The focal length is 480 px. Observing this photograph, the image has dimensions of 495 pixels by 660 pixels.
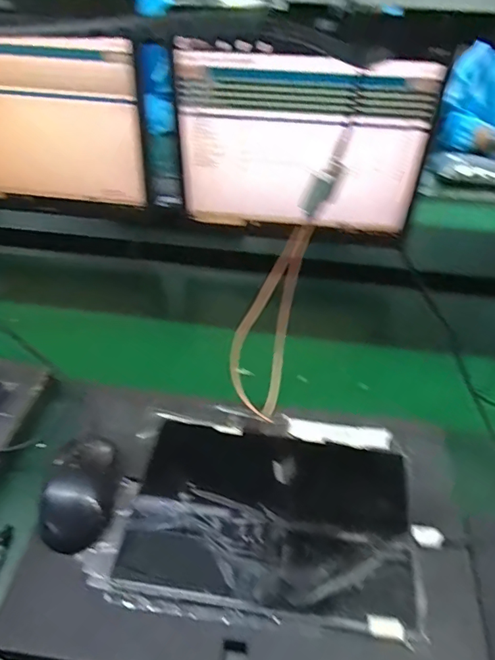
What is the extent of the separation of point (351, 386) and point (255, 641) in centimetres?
31.7

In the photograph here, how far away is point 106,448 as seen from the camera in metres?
0.474

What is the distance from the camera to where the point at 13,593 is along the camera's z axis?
394mm

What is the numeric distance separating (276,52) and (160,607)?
0.617 m

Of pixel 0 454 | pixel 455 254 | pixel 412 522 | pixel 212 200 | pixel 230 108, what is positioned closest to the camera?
pixel 412 522

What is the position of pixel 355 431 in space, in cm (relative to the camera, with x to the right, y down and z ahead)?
(11.5, 10.7, 51.5)

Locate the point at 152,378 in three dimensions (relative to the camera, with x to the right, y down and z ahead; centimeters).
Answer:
(-15.1, 7.7, 77.0)

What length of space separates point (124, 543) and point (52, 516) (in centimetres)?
6.8

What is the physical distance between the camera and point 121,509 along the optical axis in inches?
17.74

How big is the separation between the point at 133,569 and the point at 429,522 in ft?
0.878

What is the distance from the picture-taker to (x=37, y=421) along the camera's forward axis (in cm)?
52.6

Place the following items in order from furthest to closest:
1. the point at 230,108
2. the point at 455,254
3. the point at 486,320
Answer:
the point at 455,254
the point at 486,320
the point at 230,108

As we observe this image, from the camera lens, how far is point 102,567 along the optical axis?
410 mm

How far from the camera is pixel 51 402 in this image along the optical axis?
21.32 inches

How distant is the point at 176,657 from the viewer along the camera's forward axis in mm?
369

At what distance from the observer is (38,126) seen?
737mm

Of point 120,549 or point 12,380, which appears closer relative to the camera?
point 120,549

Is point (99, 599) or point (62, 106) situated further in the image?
point (62, 106)

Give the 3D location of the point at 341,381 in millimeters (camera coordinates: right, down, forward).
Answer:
(119, 65, 616)

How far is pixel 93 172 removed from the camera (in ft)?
2.817

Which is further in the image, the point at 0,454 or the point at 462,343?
the point at 462,343

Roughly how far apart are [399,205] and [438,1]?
0.404 metres

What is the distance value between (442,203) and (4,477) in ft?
3.450
